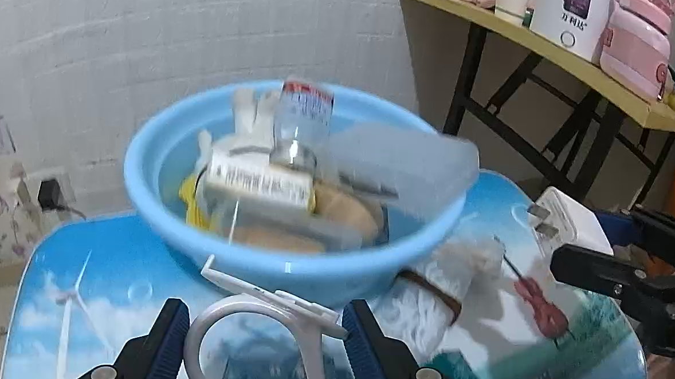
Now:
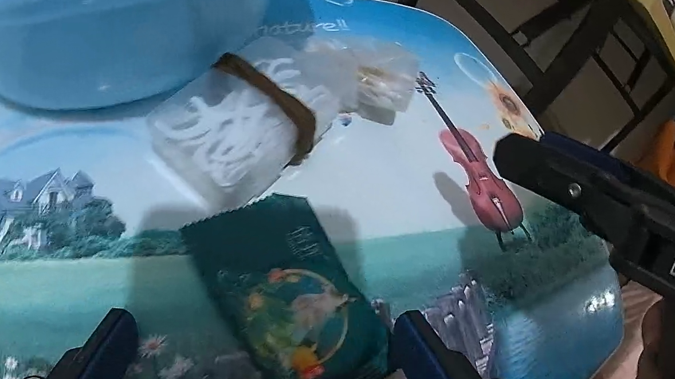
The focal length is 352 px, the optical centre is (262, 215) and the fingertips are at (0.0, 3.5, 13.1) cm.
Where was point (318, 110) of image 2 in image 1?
[460, 299]
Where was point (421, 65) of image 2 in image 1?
[495, 231]
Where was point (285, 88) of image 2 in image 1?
[442, 288]
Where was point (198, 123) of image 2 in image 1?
[400, 316]
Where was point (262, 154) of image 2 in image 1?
[437, 330]
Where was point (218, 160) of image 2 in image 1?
[419, 338]
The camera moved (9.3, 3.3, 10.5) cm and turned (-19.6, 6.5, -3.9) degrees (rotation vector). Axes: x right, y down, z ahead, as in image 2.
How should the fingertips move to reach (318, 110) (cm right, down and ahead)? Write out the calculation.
Match in image 1: (460, 299)
Lens distortion: too large to triangulate
Depth by eye: about 14.6 cm
Right of the camera: about 2.4 cm
Down from the camera: about -4.5 cm
Offset = (right, down, depth) - fingertips = (2.4, -4.5, 14.6) - (0.0, 3.5, 13.1) = (2.4, -8.0, 1.5) cm
Would the fingertips close on that exact spot? no
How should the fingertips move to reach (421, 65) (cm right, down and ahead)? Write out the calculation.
Match in image 1: (495, 231)
Lens distortion: too large to triangulate
Depth by eye: about 23.5 cm
Right of the camera: about 12.3 cm
Down from the camera: about -11.6 cm
Offset = (right, down, depth) - fingertips = (12.3, -11.6, 23.5) - (0.0, 3.5, 13.1) = (12.3, -15.1, 10.4) cm
Would the fingertips close on that exact spot? no
